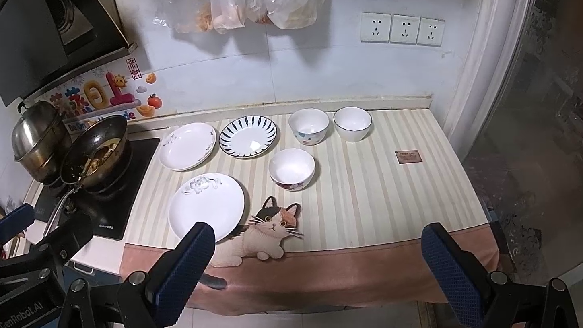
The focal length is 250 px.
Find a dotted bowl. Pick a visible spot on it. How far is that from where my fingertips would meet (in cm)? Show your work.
Where the fingertips would meet: at (321, 221), depth ≈ 12.9 cm
Dotted bowl: at (308, 126), depth ≈ 72.9 cm
Forward = object depth - fingertip depth = 72.9 - 12.9 = 60.0 cm
Right of the fingertips ≈ -3.3 cm
Down from the fingertips ≈ -11.4 cm
Distance = √(forward² + right² + down²) = √(60.0² + (-3.3)² + (-11.4)²) = 61.2 cm
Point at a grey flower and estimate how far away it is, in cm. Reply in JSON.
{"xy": [207, 206], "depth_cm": 57.3}
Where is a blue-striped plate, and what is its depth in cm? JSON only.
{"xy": [247, 137], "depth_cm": 74.2}
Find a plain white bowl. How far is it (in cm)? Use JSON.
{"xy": [353, 123], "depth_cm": 73.8}
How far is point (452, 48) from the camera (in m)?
0.664
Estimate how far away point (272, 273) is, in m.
0.470
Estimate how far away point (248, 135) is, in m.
0.745
